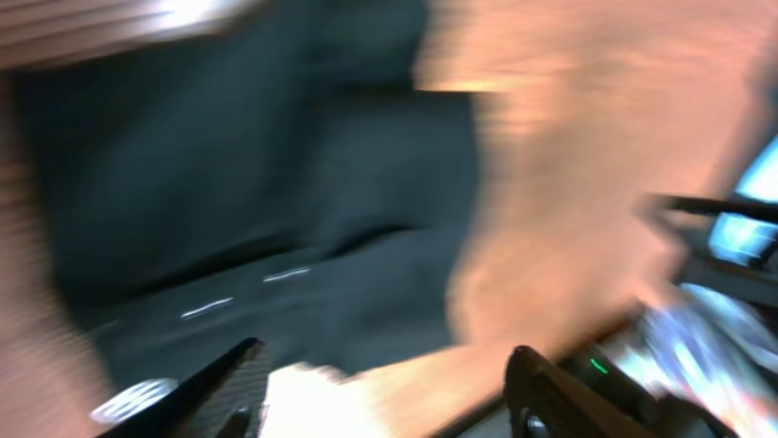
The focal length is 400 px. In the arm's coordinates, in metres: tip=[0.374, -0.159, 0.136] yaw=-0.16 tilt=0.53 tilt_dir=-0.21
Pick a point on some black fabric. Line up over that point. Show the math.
Black fabric: at (249, 157)
Where the gripper would land: (249, 173)
Offset right in the image ≈ 0.002 m
Offset up in the image ≈ 0.008 m
Image right, in the arm's axes = (cos(yaw), sin(yaw)) = (cos(-0.16), sin(-0.16)) = (0.987, -0.159)
Image up, in the arm's axes = (-sin(yaw), cos(yaw)) = (0.159, 0.987)
Move = offset right × image right + offset up × image up = 0.002 × (0.987, -0.159) + 0.008 × (0.159, 0.987) = (0.003, 0.008) m
Target = tip + move = (0.374, -0.159) + (0.003, 0.008) = (0.377, -0.151) m
Length of the move = √(0.003² + 0.008²) = 0.009 m
Lined up before moving (within 0.02 m)? 0.009 < 0.02, so yes
